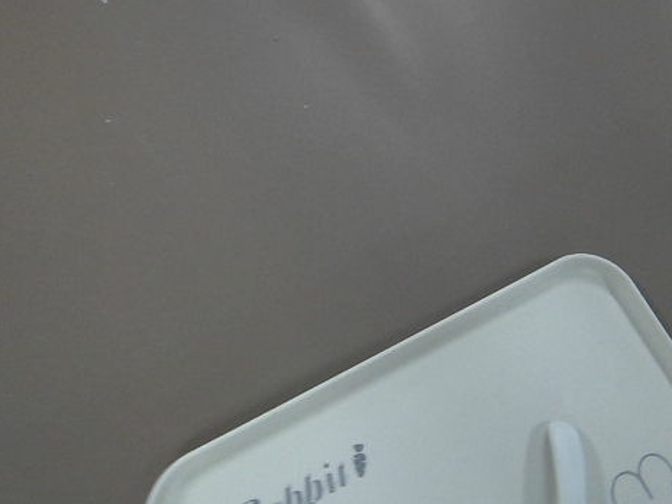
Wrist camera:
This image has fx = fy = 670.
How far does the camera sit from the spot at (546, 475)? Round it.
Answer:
Maybe 37 cm.
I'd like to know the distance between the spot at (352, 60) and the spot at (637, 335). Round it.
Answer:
Around 26 cm.
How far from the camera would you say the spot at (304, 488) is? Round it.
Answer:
I'd estimate 36 cm.
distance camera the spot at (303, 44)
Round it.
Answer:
Around 46 cm.
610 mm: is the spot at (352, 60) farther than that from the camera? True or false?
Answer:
False
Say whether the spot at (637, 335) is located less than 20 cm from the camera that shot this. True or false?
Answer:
False
